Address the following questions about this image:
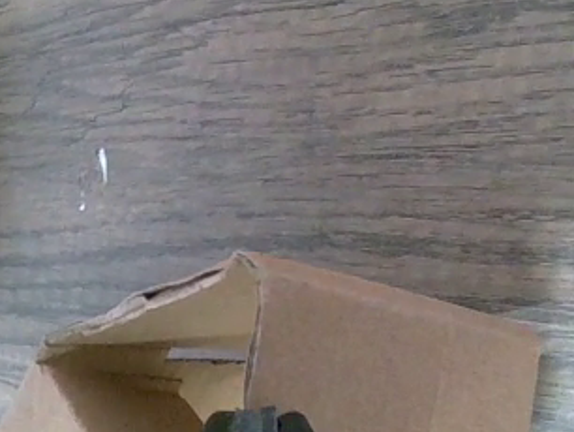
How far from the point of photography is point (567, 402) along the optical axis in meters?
0.17

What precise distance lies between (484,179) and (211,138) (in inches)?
3.25

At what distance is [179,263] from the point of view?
22.6 cm

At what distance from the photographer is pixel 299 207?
0.20 metres

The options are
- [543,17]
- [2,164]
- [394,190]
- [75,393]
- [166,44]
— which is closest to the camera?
[75,393]

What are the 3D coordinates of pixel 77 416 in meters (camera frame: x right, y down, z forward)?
(-0.035, 0.034, 0.122)

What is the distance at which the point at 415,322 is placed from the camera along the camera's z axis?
119 millimetres

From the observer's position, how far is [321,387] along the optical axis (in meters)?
0.10

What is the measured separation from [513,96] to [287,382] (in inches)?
4.07

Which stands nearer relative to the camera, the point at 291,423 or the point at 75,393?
the point at 291,423

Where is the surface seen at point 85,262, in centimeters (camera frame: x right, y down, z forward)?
(-6.9, 1.6, 24.8)

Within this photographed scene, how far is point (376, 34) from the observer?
189 millimetres

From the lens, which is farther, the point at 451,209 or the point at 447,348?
the point at 451,209

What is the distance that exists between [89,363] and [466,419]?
0.07 metres

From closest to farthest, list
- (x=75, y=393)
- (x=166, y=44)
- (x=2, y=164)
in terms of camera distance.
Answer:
(x=75, y=393) < (x=166, y=44) < (x=2, y=164)

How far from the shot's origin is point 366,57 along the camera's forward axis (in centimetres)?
19.0

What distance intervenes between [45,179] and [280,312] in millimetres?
185

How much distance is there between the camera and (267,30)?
20.6cm

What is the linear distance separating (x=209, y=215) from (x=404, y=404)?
0.375 feet

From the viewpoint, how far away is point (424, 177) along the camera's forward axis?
18.4cm

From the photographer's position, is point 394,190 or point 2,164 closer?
point 394,190

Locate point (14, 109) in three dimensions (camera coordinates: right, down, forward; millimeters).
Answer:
(-102, -39, 265)

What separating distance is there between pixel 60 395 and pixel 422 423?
0.200 ft
